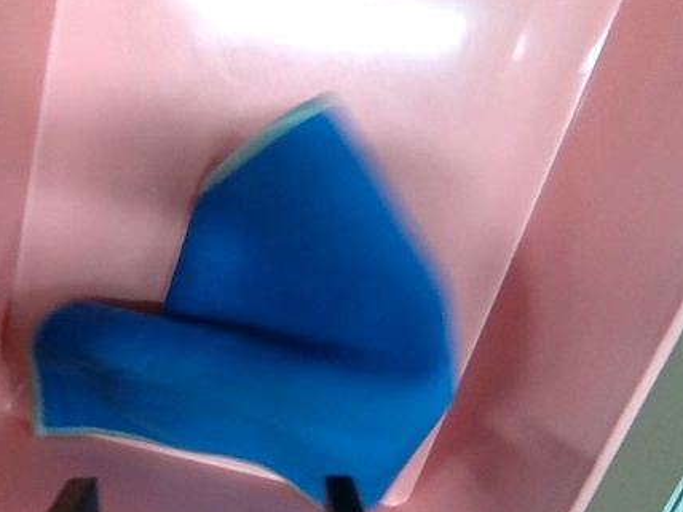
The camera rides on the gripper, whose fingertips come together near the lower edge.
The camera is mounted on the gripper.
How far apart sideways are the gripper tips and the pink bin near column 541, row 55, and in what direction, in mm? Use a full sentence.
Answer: Lining my fingers up with the pink bin near column 541, row 55 takes a sideways move of 129 mm to the right.
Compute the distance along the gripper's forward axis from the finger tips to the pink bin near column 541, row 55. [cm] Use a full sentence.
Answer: The fingertips would come level with the pink bin near column 541, row 55 after a forward move of 10.1 cm.
